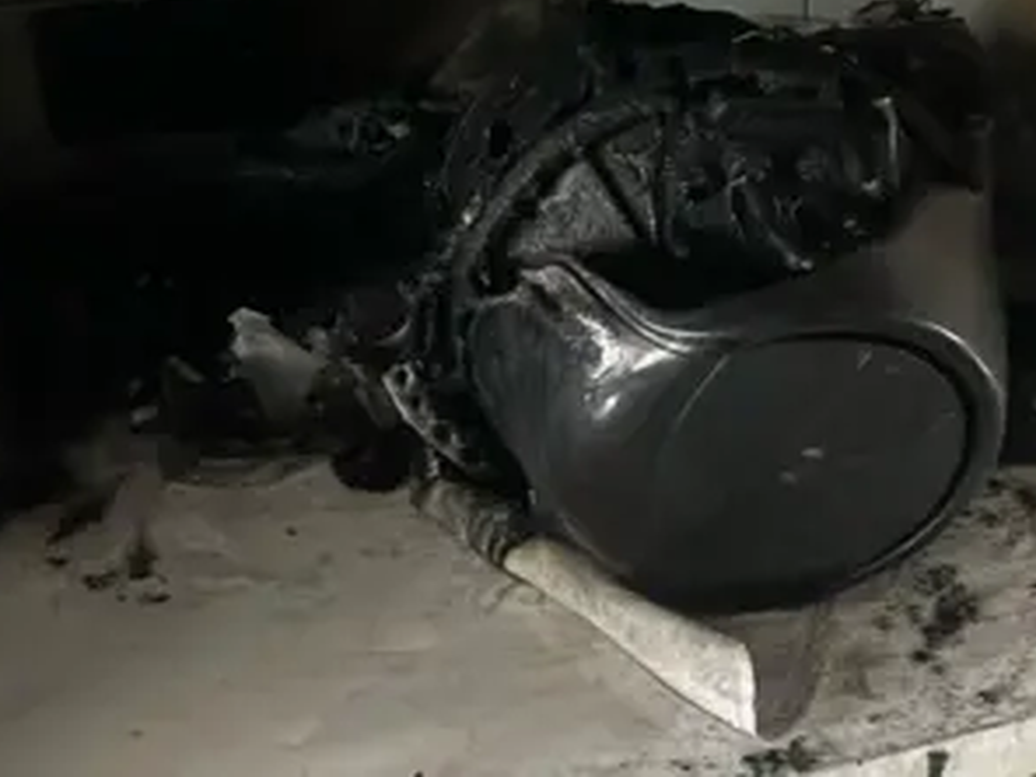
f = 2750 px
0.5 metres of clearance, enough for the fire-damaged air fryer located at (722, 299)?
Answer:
Yep
